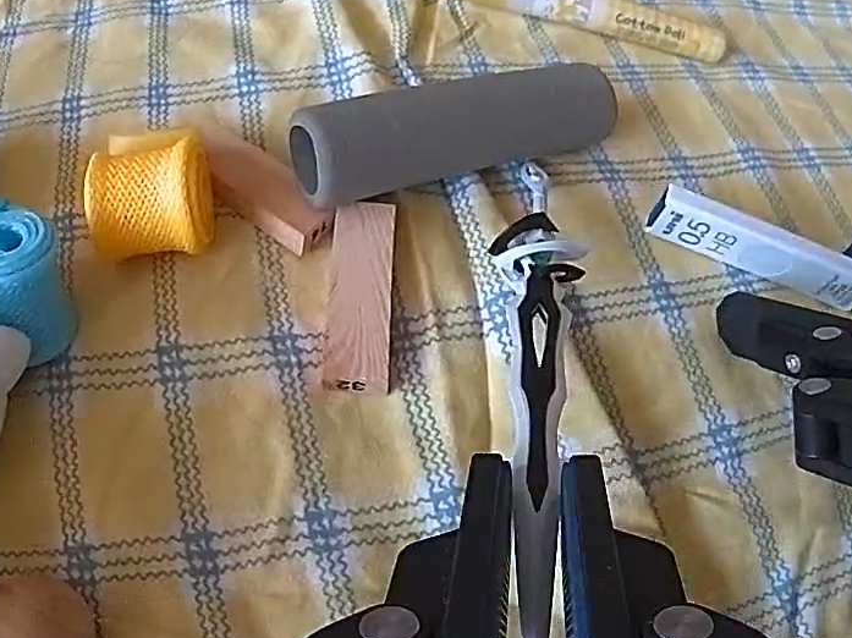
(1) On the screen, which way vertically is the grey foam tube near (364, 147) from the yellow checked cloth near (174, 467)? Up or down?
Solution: up
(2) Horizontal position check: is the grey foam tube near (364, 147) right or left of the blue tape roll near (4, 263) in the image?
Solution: right
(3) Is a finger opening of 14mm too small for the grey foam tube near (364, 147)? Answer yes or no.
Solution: yes
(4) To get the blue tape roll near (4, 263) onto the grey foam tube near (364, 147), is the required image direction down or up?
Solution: up
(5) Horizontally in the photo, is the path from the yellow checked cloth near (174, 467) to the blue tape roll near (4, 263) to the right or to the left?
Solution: left
